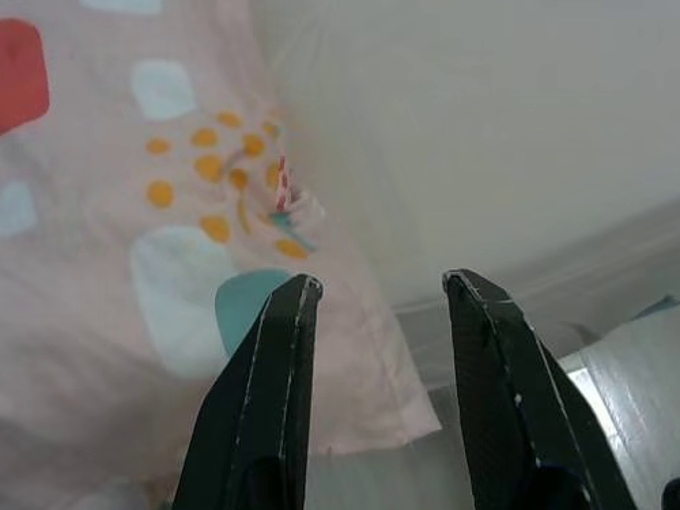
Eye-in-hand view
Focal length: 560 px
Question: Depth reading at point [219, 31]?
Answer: 0.331m.

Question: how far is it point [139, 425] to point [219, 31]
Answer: 0.227m.

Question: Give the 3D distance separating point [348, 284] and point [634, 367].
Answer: 0.590m.

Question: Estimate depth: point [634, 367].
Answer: 0.717m.

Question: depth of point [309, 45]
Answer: 0.385m.

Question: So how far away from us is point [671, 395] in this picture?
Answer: 0.701m.

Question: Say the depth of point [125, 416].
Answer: 0.257m.

